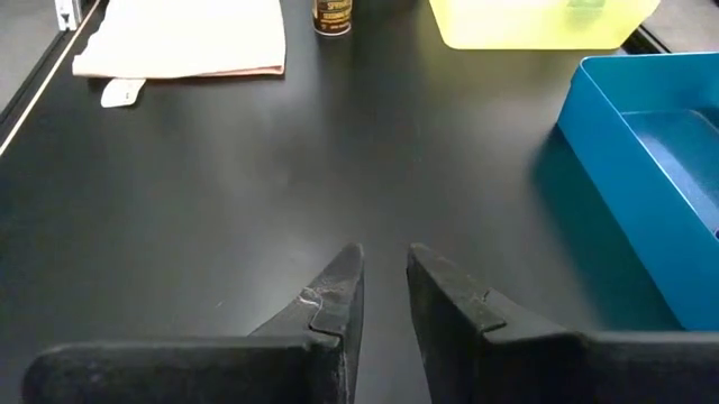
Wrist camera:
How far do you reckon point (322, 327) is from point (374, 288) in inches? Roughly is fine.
8
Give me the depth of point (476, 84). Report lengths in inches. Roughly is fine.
17
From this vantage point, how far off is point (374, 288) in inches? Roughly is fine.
11
